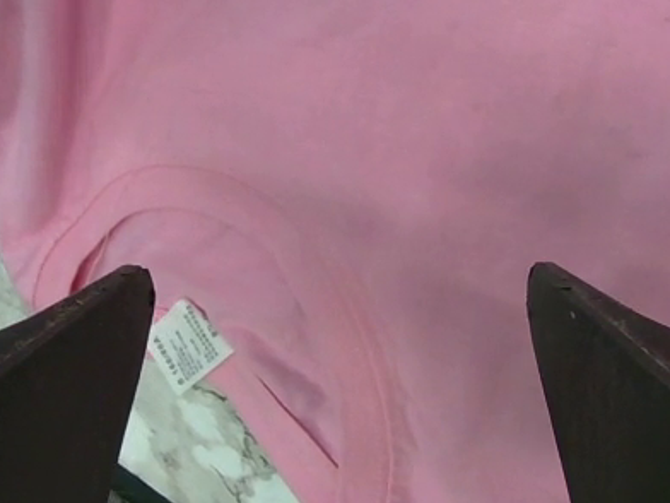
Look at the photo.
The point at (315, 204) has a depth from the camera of 0.239 m.
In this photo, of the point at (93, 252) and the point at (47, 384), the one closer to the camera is the point at (47, 384).
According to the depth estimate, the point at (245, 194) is 0.254 m from the camera.
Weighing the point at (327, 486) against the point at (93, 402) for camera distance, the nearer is the point at (93, 402).
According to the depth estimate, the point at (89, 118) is 0.293 m from the camera.
